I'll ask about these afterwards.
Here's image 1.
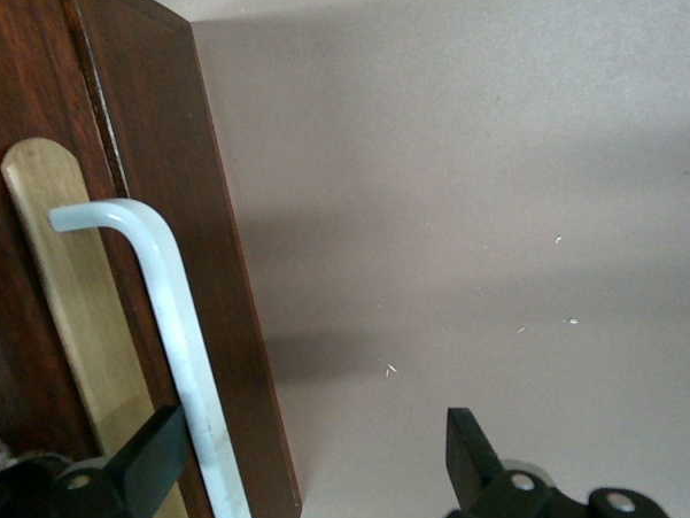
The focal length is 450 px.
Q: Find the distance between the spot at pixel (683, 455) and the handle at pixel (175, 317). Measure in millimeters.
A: 338
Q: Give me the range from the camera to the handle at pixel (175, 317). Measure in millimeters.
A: 136
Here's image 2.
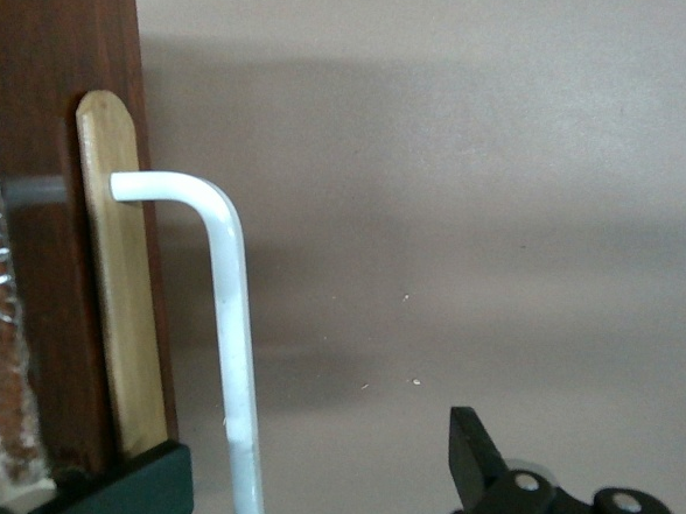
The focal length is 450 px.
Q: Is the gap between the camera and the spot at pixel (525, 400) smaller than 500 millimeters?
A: yep
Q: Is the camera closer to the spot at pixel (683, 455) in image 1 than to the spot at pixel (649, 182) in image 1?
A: nope
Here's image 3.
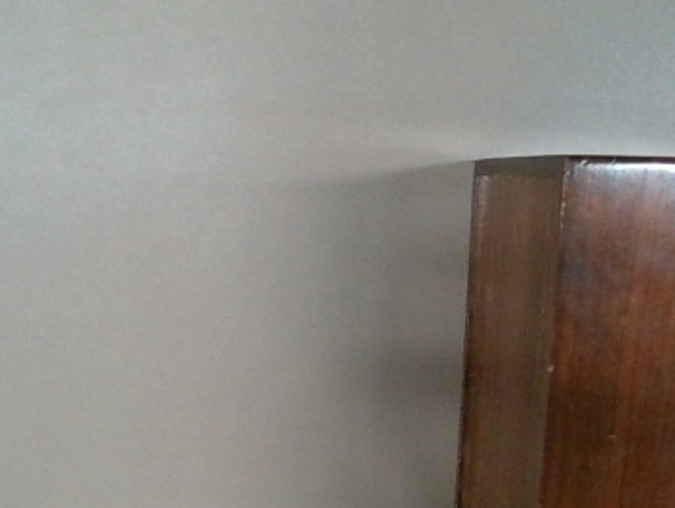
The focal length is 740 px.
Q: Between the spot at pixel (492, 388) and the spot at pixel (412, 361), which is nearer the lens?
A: spot at pixel (492, 388)
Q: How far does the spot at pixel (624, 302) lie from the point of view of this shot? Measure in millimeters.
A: 404
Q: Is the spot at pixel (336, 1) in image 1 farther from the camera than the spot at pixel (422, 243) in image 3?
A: nope
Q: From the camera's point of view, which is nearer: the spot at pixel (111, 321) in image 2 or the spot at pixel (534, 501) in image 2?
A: spot at pixel (534, 501) in image 2
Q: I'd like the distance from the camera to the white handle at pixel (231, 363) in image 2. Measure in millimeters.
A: 127
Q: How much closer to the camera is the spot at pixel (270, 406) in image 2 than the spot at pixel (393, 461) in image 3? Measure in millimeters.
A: 351
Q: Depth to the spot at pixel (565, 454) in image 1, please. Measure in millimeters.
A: 303
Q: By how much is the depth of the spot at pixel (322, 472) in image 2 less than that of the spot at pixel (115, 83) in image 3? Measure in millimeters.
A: 301
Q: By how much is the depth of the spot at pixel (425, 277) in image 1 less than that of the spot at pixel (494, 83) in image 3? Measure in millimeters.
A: 318
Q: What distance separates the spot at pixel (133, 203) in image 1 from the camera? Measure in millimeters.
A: 136
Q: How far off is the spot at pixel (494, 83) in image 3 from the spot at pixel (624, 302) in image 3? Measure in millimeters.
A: 256
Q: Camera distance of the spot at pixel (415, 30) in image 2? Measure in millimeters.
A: 250
